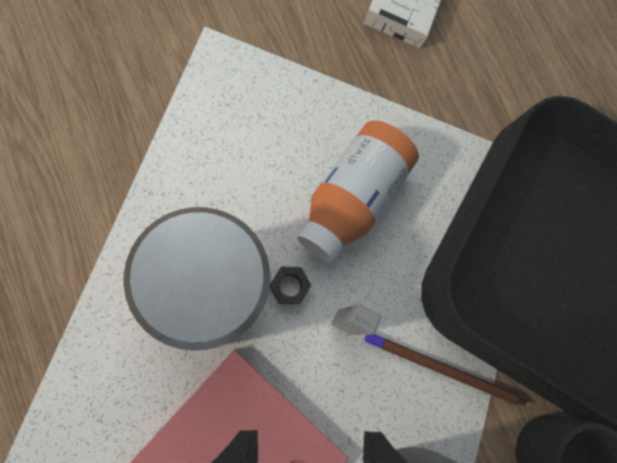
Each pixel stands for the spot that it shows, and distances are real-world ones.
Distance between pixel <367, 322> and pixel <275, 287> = 3.0 inches
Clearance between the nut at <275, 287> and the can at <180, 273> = 0.3 inches
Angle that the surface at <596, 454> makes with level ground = 88°
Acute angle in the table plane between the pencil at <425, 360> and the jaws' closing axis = 21°
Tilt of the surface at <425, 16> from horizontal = 0°
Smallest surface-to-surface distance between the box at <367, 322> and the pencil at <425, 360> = 0.4 inches
